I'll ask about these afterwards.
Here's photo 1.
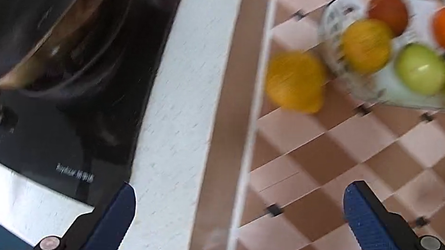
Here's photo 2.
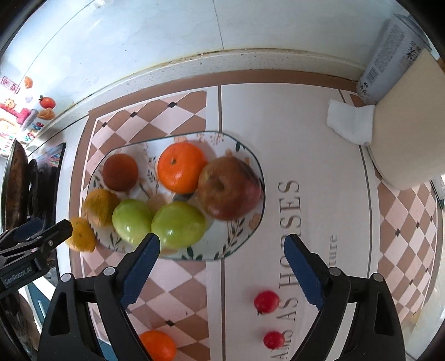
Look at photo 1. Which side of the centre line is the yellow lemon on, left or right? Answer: right
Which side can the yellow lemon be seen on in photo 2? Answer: left
